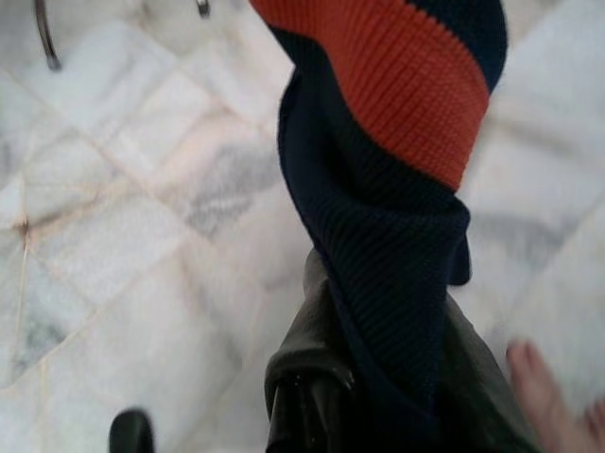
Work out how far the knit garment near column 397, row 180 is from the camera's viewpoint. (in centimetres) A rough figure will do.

6 cm

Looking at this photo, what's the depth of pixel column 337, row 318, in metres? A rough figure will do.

0.07 m

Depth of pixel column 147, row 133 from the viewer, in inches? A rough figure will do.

33 in

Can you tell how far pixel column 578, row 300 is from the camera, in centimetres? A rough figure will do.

65 cm

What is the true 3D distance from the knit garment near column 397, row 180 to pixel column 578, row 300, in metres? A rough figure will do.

0.76 m

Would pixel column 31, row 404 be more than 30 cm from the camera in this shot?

yes

